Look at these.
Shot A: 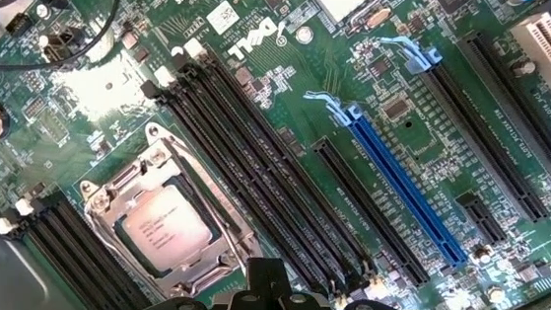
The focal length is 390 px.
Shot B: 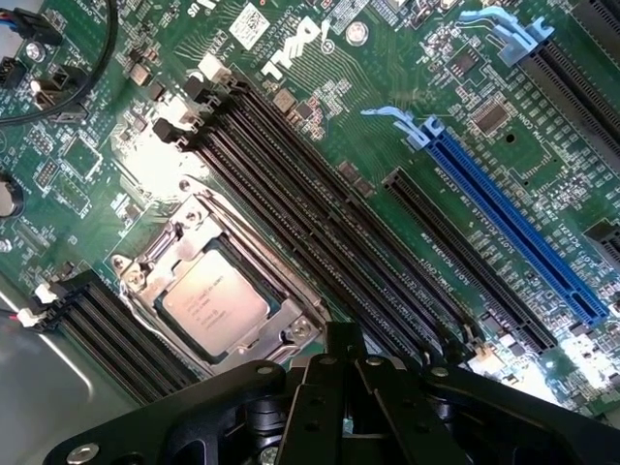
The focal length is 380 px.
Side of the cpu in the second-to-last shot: left.
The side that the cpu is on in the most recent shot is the left.
